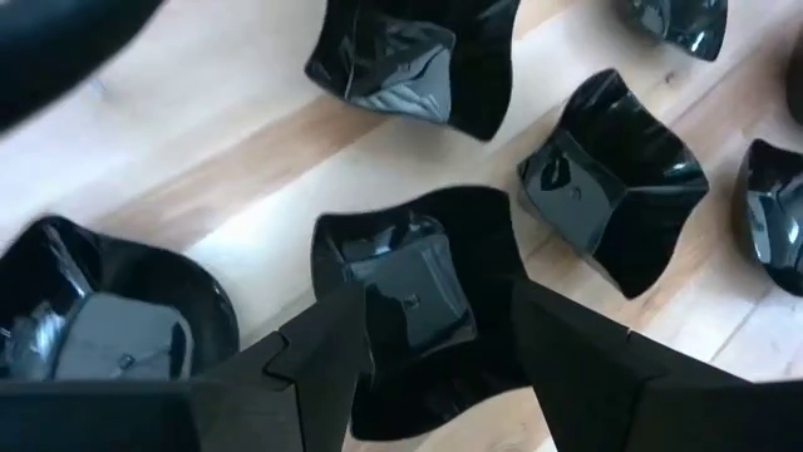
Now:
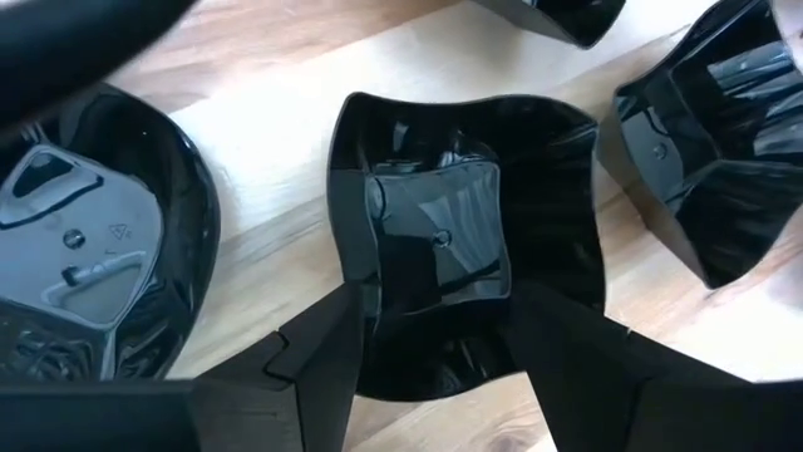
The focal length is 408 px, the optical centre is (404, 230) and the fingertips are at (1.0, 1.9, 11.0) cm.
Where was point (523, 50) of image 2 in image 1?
[447, 141]
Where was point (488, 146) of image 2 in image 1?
[436, 221]
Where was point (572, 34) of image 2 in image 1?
[476, 133]
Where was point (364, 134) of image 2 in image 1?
[334, 238]
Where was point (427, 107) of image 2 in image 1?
[381, 212]
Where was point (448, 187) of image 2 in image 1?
[409, 260]
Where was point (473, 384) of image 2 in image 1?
[457, 415]
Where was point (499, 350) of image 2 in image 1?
[476, 382]
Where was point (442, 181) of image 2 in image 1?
[403, 256]
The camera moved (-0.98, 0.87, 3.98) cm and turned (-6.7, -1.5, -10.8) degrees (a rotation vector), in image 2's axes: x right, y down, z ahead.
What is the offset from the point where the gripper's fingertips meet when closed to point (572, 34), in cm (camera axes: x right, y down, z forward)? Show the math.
Match in image 1: (476, 133)
Lens distortion: small
Corrected for the turn = (476, 133) rotated by (6.7, 1.5, 10.8) degrees = (512, 98)
Parallax in y = 98 − 34 = 64 px
Pixels from centre = 98 − 230 = -132 px
Depth = (focal length × move down − pixels from centre × move ahead) / parallax = (408 × 0.87 − (-132) × 3.98) / 64 = (354.96 − (-525.36)) / 64 = 880.32 / 64 = 13.8 cm
Right of the camera = (x − centre x) × depth / focal length = (572 − 404) × 13.8 / 408 = 5.7 cm
Down from the camera = (y − centre y) × depth / focal length = (34 − 230) × 13.8 / 408 = -6.6 cm
Offset = (right, down, depth) − fingertips = (5.7, -6.6, 13.8) − (1.0, 1.9, 11.0) = (4.7, -8.5, 2.8) cm
Would the fingertips close on that exact spot? no
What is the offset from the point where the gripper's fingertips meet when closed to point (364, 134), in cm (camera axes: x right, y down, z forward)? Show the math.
Match in image 1: (334, 238)
Lens distortion: small
Corrected for the turn = (334, 238) rotated by (6.7, 1.5, 10.8) degrees = (349, 178)
Parallax in y = 178 − 134 = 44 px
Pixels from centre = 178 − 230 = -52 px
Depth = (focal length × move down − pixels from centre × move ahead) / parallax = (408 × 0.87 − (-52) × 3.98) / 44 = (354.96 − (-206.96)) / 44 = 561.92 / 44 = 12.8 cm
Right of the camera = (x − centre x) × depth / focal length = (364 − 404) × 12.8 / 408 = -1.3 cm
Down from the camera = (y − centre y) × depth / focal length = (134 − 230) × 12.8 / 408 = -3.0 cm
Offset = (right, down, depth) − fingertips = (-1.3, -3.0, 12.8) − (1.0, 1.9, 11.0) = (-2.3, -4.9, 1.8) cm
Would the fingertips close on that exact spot? no
